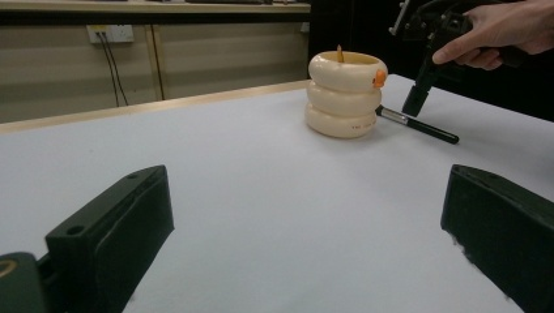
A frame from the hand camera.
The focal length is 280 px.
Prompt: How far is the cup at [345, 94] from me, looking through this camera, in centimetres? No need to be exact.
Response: 35 cm

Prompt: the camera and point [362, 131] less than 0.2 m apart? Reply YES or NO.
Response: NO

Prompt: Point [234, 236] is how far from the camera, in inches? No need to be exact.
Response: 9 in

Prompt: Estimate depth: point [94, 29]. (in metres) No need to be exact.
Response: 1.20 m

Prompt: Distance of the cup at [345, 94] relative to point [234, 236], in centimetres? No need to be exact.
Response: 22 cm

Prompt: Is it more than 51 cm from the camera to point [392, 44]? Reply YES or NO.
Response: YES

